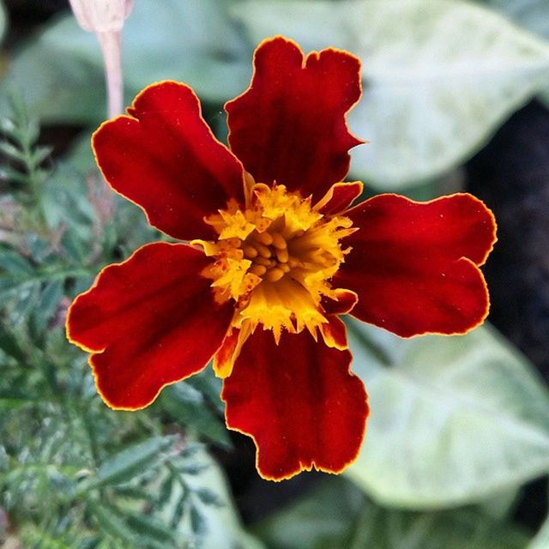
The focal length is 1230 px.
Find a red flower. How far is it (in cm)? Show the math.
Position in the image: (269, 260)
Endpoints: (184, 85), (355, 455)
Size in pixels = sqrt((355 - 184)^2 + (455 - 85)^2) = 408 px
Real size ≈ 3.8 cm
Depth = focal length * real size / size in pixels = 1230 * 3.8 / 408 = 11.5 cm
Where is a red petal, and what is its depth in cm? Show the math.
Position in the image: (147, 323)
Endpoints: (98, 389), (201, 253)
Size in pixels = sqrt((201 - 98)^2 + (389 - 253)^2) = 171 px
Real size ≈ 1.5 cm
Depth = focal length * real size / size in pixels = 1230 * 1.5 / 171 = 10.8 cm
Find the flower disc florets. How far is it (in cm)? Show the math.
Position in the image: (275, 259)
Endpoints: (274, 185), (277, 340)
Size in pixels = sqrt((277 - 274)^2 + (340 - 185)^2) = 155 px
Real size ≈ 1.5 cm
Depth = focal length * real size / size in pixels = 1230 * 1.5 / 155 = 11.9 cm
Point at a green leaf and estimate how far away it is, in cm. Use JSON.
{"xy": [129, 462], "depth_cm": 12.3}
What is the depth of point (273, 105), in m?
0.114
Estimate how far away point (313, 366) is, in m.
0.119
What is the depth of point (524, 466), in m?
0.163
